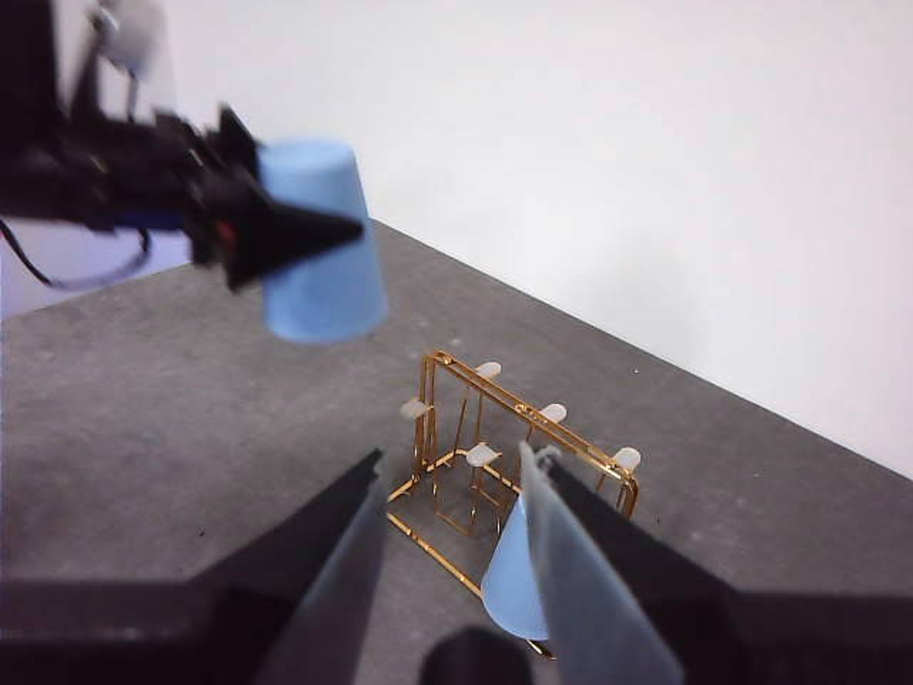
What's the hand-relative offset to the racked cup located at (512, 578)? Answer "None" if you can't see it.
right: 3.5 cm, down: 27.9 cm, forward: 29.3 cm

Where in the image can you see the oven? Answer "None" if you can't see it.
None

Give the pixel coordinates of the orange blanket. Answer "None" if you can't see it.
None

